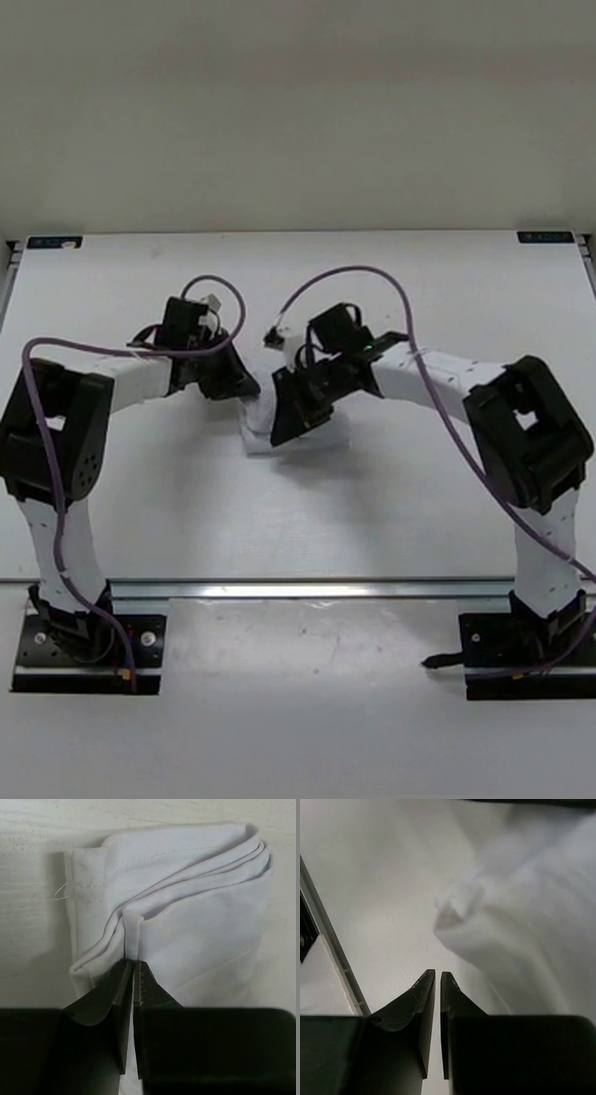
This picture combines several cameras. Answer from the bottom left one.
**What is the depth gap between the gripper fingertips and the clothing at (195, 901), along the approach direction only? In centimeters, please. Digits only.**
4.4

**Is the clothing at (195, 901) on the gripper's right or left side?**
right

